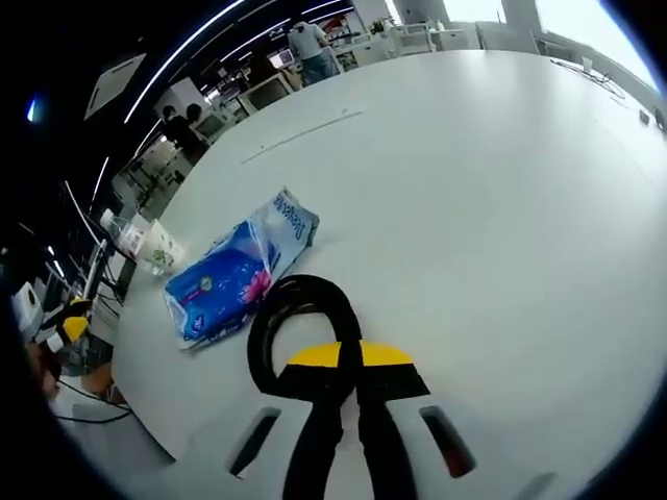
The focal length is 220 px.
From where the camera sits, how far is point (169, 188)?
133.84 inches

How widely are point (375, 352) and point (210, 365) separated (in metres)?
0.182

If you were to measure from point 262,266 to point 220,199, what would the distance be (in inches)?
10.70

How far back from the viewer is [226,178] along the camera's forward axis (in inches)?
16.89

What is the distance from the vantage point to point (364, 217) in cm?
20.1

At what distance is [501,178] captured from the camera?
16.4cm

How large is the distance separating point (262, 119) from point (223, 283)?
2.352 feet

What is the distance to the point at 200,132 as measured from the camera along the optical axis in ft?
7.081

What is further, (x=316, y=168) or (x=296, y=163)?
(x=296, y=163)

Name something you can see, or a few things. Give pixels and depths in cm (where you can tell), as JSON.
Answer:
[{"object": "black coiled cable", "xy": [292, 328]}, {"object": "tissue pack", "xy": [241, 270], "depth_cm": 18.4}]

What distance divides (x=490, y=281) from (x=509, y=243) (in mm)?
37

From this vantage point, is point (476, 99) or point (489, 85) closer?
point (476, 99)

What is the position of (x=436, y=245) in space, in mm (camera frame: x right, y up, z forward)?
(71, -1, 157)

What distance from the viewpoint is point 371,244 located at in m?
0.181

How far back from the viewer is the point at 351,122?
1.124 feet

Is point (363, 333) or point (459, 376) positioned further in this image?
point (363, 333)

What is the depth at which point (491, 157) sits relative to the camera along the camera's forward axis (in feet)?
0.603

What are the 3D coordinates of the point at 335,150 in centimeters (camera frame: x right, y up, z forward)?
(-1.1, 13.4, 29.8)
